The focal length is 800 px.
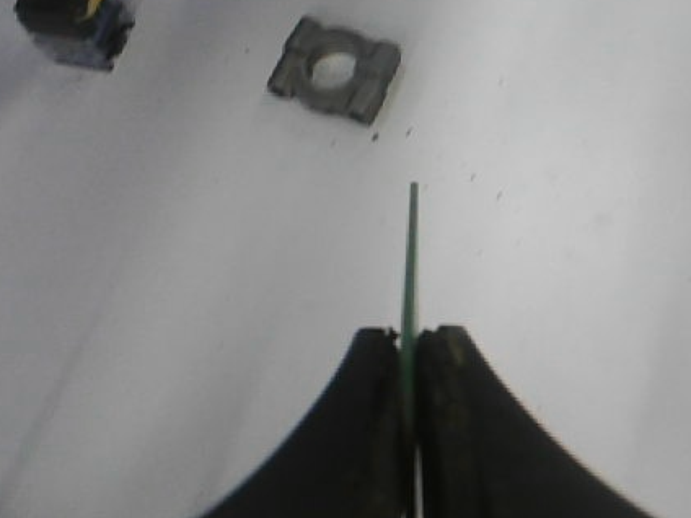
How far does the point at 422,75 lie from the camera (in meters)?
0.358

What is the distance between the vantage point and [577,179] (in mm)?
322

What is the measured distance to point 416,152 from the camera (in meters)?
0.344

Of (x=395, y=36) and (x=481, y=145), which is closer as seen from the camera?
(x=481, y=145)

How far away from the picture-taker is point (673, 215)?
0.308 meters

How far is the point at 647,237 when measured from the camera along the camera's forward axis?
1.009 ft

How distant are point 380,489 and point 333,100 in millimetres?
282

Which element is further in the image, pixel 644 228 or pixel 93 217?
pixel 93 217

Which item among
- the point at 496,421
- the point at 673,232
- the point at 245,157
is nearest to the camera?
the point at 496,421

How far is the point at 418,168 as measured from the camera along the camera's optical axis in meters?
0.341

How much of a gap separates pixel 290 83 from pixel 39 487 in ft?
0.630

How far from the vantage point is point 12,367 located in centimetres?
34.7

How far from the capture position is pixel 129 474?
31.9 cm

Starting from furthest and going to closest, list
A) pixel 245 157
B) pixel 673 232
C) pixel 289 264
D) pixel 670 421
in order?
pixel 245 157
pixel 289 264
pixel 673 232
pixel 670 421

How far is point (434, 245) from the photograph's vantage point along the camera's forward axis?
0.326 m

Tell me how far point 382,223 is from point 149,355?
4.27 inches

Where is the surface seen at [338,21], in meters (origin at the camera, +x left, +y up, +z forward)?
(0.004, 0.114, 0.380)

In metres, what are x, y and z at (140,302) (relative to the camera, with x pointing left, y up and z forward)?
(0.085, -0.018, 0.346)

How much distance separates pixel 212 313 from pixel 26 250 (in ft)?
0.312

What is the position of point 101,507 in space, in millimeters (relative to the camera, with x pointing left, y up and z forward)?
(90, -92, 317)

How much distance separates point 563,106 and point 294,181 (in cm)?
12.2

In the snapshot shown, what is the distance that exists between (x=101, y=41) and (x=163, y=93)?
0.123ft

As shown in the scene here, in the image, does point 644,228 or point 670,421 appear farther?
point 644,228
